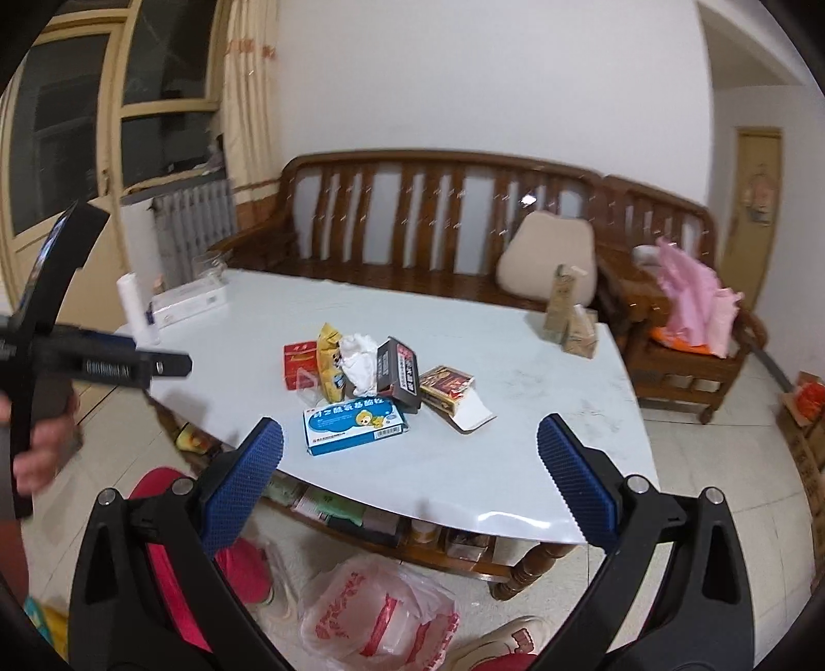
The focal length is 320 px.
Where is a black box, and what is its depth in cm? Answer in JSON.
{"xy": [397, 372], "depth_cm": 37.6}
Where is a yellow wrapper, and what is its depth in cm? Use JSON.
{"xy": [330, 361], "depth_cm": 38.0}
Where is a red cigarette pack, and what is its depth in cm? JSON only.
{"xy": [298, 364], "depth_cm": 43.8}
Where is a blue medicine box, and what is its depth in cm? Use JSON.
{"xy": [355, 424], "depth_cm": 34.4}
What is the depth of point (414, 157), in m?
1.362
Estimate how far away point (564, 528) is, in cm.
24.5
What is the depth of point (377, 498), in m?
0.290
